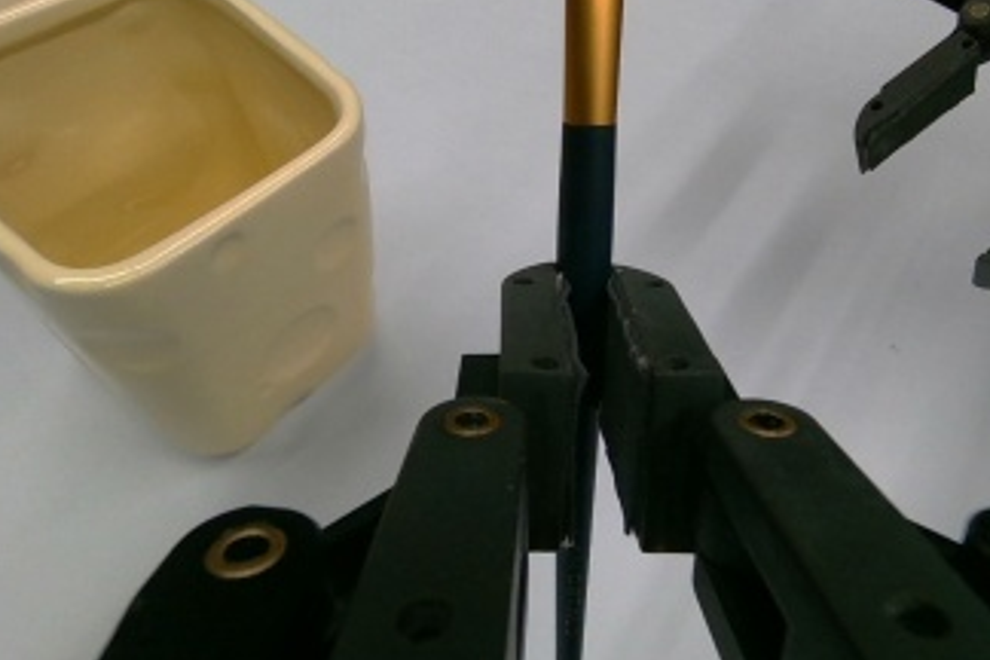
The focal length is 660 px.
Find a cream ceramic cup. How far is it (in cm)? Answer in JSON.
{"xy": [129, 129], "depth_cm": 19.2}
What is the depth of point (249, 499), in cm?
21.0
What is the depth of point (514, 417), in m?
0.076
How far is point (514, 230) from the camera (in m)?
0.283
